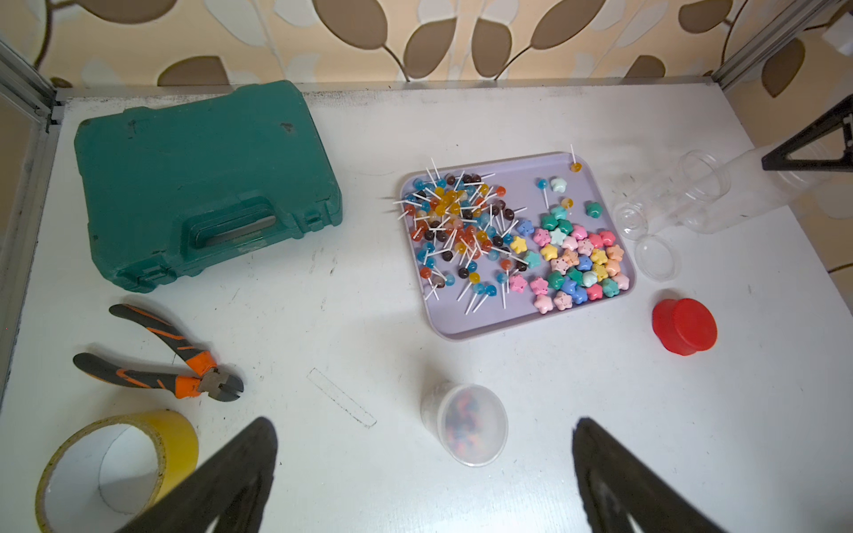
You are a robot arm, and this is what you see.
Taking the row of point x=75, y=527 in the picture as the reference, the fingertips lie above it.
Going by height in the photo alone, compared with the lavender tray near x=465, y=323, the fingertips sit lower.
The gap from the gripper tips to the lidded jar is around 15.4 centimetres.
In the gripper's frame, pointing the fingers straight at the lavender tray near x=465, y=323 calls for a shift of 5.1 centimetres to the right and 14.1 centimetres down.
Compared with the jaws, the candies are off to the right.
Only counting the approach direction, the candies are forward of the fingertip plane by 31.1 centimetres.
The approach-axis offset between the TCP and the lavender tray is 24.0 centimetres.
